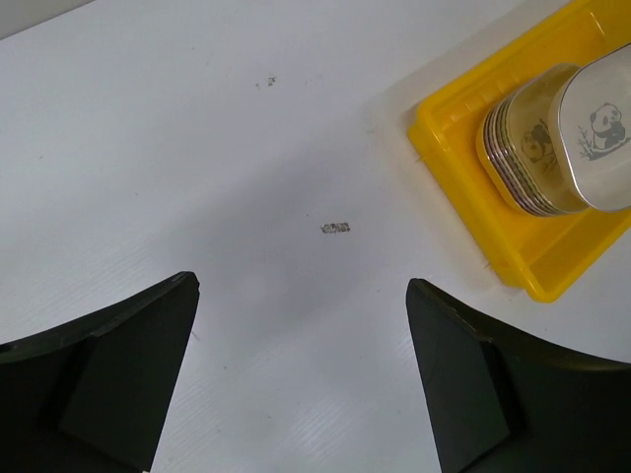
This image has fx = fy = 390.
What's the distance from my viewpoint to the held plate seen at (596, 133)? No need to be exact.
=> 348mm
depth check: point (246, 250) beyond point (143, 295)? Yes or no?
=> yes
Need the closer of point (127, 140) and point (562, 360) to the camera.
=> point (562, 360)
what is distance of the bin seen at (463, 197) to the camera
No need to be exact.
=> 409mm
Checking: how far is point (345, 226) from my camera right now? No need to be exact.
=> 410mm
